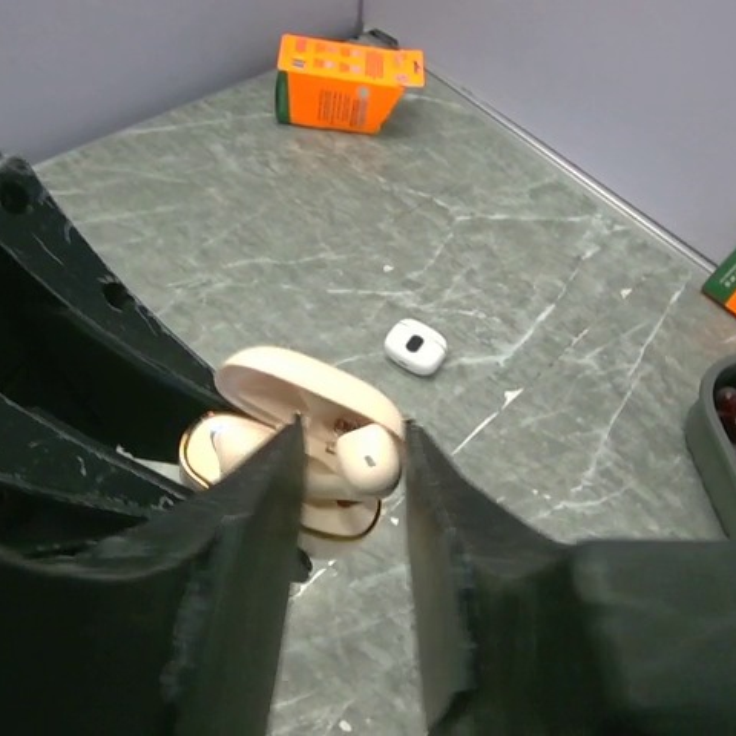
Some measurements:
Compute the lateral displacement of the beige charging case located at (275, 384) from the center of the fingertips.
Left: 2 centimeters

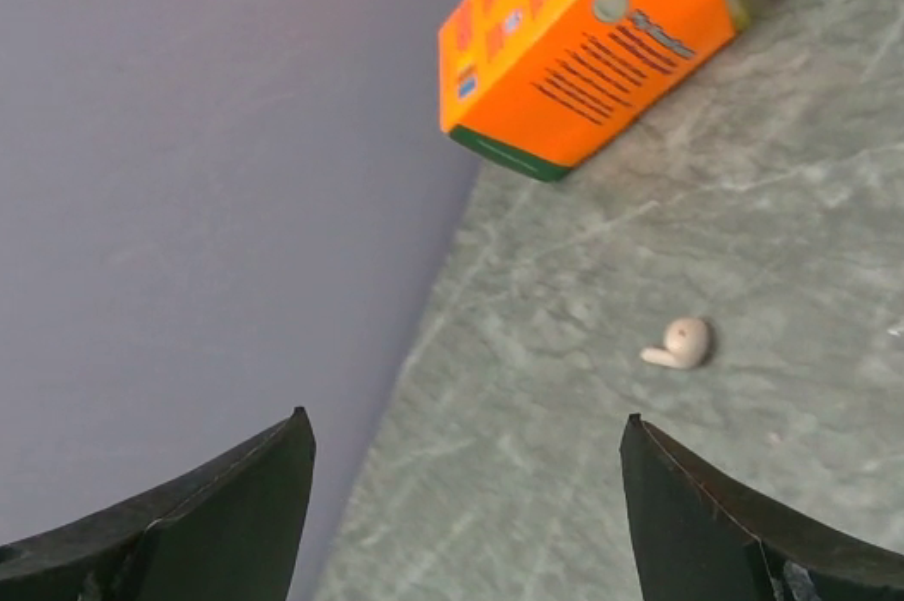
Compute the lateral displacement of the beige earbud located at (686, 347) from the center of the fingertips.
Right: 8 centimeters

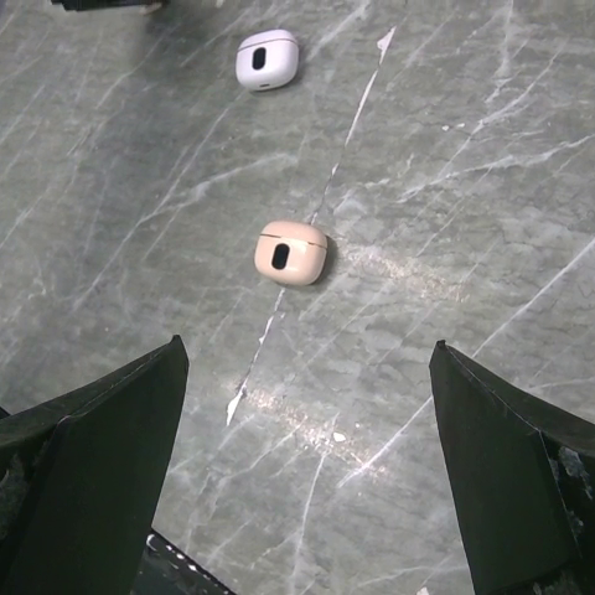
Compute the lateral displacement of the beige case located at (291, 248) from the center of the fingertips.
Left: 2 centimeters

